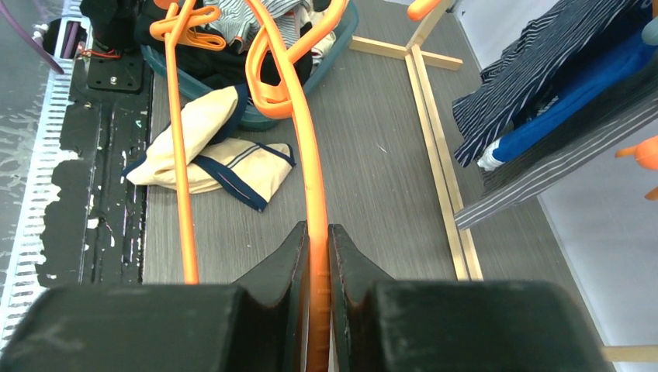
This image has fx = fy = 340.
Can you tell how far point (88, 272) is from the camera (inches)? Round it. It's roughly 15 inches from the lens.
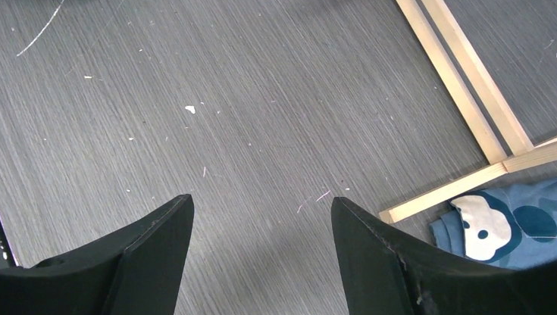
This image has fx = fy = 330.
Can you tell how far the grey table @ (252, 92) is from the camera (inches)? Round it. It's roughly 13 inches from the lens.
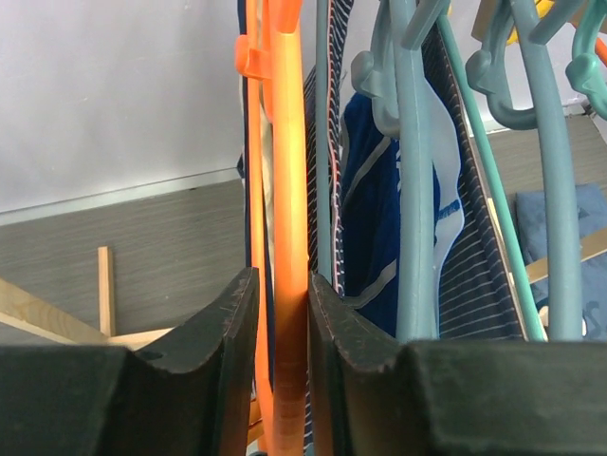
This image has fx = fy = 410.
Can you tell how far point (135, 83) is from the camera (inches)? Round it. It's roughly 18 inches from the lens.
